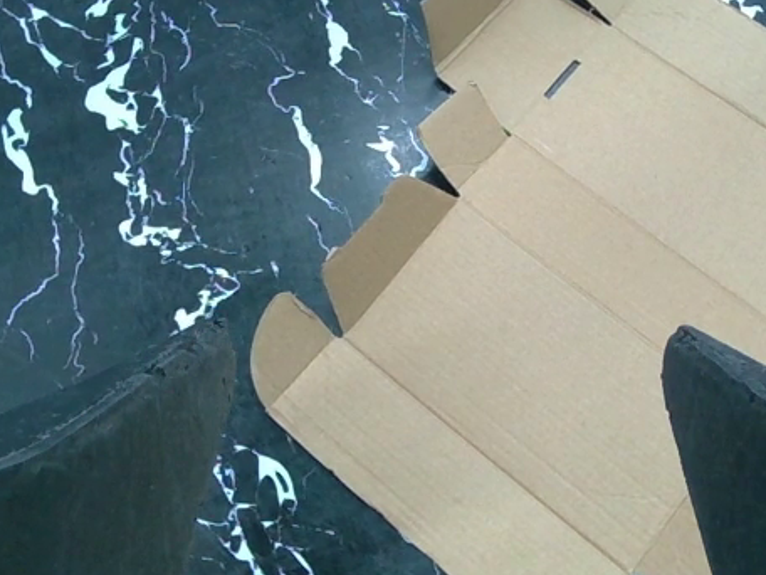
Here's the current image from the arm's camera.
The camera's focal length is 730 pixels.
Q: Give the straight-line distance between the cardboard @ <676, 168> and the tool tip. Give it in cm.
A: 27.0 cm
